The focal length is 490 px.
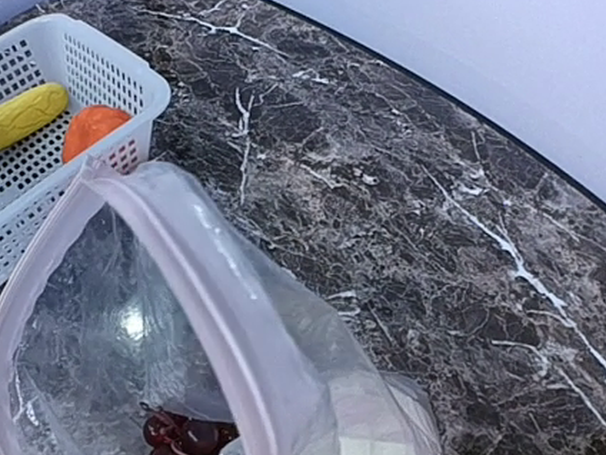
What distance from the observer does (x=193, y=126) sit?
1.673 ft

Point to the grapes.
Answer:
[180,452]

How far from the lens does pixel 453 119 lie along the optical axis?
0.534 m

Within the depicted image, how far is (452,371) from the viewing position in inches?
14.44

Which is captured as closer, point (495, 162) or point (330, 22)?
point (495, 162)

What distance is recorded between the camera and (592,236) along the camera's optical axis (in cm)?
45.1

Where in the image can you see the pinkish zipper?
(195, 285)

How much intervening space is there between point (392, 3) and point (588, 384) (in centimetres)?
47.1

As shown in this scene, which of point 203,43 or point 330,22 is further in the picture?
point 330,22

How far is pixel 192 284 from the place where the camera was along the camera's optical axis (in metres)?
0.073

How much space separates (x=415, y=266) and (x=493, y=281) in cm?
7.4

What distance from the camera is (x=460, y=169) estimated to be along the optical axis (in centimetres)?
48.9

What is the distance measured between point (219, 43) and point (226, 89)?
0.329ft

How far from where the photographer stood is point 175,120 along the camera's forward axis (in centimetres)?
51.4

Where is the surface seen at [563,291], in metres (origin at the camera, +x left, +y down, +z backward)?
(-0.245, 0.056, -0.413)

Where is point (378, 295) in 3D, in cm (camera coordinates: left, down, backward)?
(-6.3, 5.6, -40.3)

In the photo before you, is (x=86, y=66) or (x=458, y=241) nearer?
(x=458, y=241)

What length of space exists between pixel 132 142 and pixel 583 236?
1.447ft

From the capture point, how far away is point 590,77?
43.3 cm
